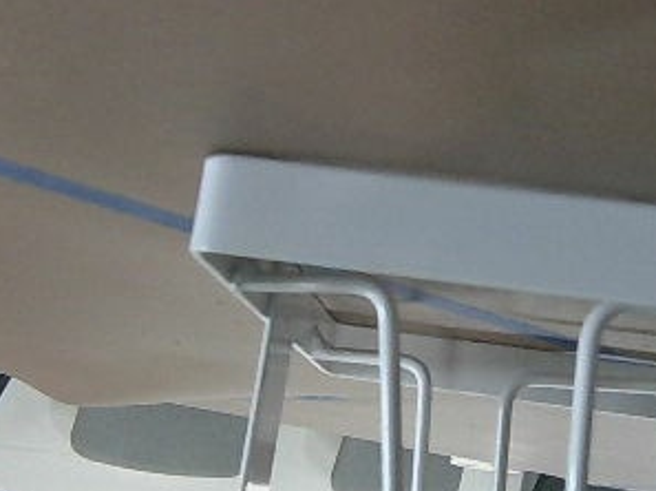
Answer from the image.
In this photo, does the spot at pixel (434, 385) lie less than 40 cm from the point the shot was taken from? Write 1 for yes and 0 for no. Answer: 1
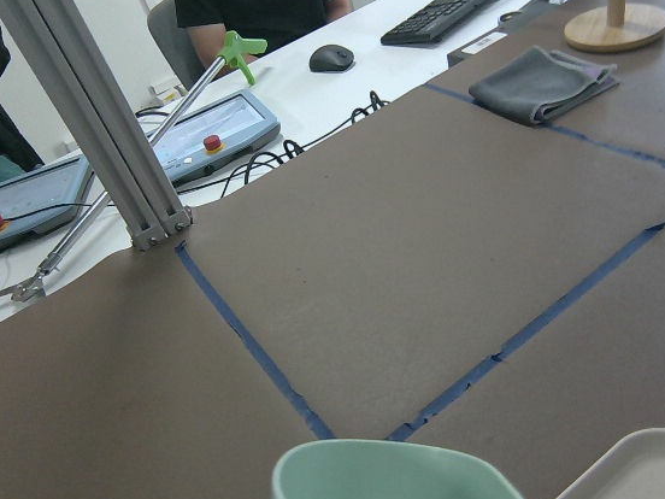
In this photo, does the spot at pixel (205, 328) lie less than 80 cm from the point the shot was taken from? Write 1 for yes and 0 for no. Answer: 1
